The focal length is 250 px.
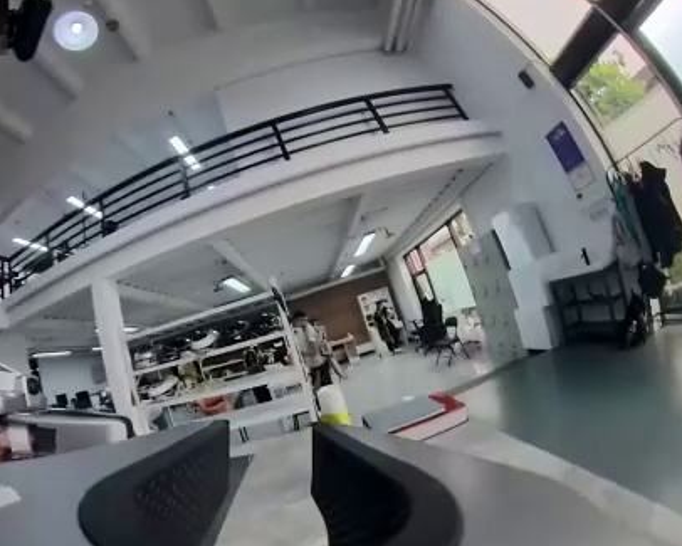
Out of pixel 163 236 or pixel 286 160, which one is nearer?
pixel 163 236

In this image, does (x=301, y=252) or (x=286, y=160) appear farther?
(x=301, y=252)

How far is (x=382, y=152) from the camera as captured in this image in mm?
2819

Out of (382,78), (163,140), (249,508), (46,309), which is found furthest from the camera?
(163,140)

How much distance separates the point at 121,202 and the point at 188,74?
2.430 meters

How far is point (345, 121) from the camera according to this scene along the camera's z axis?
3213 mm

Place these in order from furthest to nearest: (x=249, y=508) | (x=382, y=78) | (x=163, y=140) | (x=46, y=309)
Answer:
(x=163, y=140) > (x=382, y=78) > (x=46, y=309) > (x=249, y=508)

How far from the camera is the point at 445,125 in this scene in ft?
9.806

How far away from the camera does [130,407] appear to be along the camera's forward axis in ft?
6.470

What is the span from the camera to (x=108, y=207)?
2615mm

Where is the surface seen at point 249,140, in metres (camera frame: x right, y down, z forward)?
(-1.125, -1.800, 3.056)

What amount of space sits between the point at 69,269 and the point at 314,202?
10.722 ft

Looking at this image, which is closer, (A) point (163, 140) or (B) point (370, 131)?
(B) point (370, 131)

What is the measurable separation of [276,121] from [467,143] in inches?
94.52

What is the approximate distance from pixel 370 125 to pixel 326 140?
63.7cm

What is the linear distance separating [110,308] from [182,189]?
6.040 ft

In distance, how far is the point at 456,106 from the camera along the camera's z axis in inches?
135.29

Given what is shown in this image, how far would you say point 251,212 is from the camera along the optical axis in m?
2.552

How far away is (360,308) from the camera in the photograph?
7.247 metres

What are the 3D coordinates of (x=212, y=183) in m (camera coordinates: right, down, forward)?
(-1.596, -1.201, 2.927)

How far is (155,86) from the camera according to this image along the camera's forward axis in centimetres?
303.7

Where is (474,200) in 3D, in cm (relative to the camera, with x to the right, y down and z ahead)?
(216.8, -116.0, 405.7)

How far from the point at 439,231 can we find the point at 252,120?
4462 millimetres
